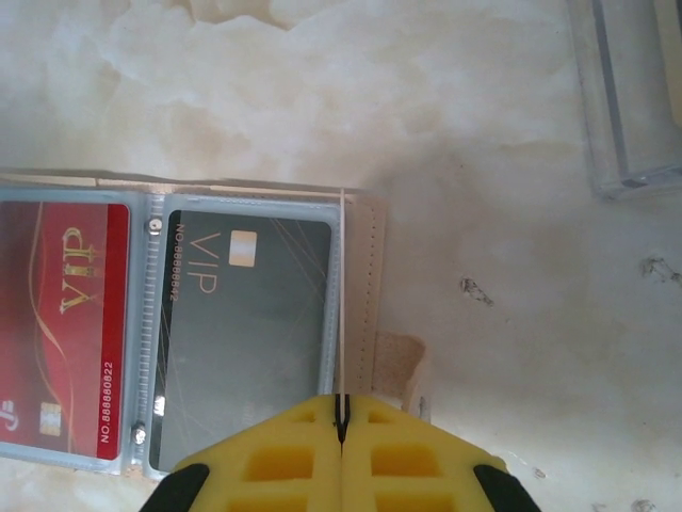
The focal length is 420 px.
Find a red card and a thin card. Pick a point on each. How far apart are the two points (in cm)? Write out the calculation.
Red card: pixel (62, 250), depth: about 14.3 cm
Thin card: pixel (245, 282), depth: about 13.2 cm
Offset in the image plane: about 6.7 cm
Depth offset = 14.3 - 13.2 = 1.1 cm
Total distance = sqrt(offset in the image plane^2 + depth offset^2) = sqrt(6.7^2 + 1.1^2) = 6.8 cm
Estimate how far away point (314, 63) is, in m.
0.138
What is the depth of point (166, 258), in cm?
13.8
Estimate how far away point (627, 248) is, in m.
0.122
